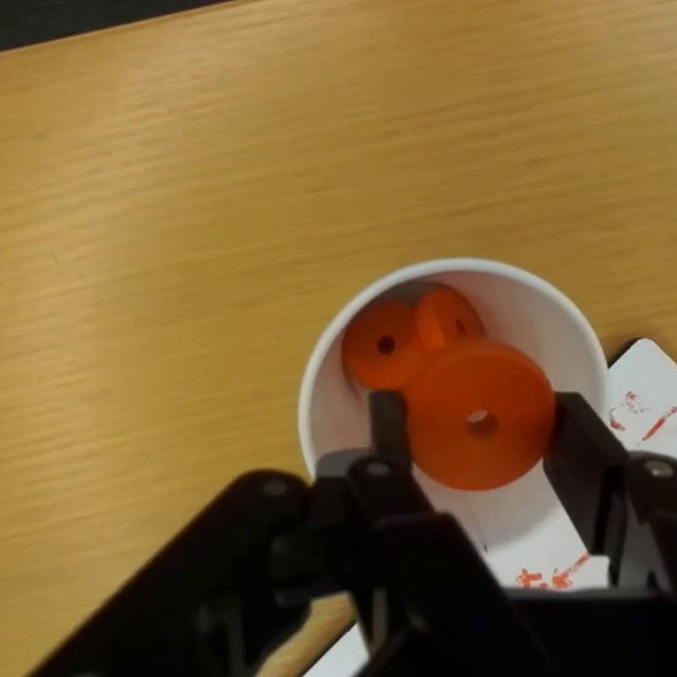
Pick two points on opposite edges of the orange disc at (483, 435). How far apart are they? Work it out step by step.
True size ≈ 3.6 cm
Edge pixels: (473, 339), (489, 489)
Size in the image = √((489 - 473)² + (489 - 339)²) = 151 px
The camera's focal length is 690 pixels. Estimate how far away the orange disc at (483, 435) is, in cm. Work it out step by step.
Distance from the camera = focal length · true size / size in the image = 690 · 3.6 / 151 = 16.5 cm
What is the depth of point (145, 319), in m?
0.301
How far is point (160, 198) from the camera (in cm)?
29.3
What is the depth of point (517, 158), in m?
0.292
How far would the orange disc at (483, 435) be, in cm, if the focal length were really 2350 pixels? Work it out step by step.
Distance from the camera = focal length · true size / size in the image = 2350 · 3.6 / 151 = 56.0 cm
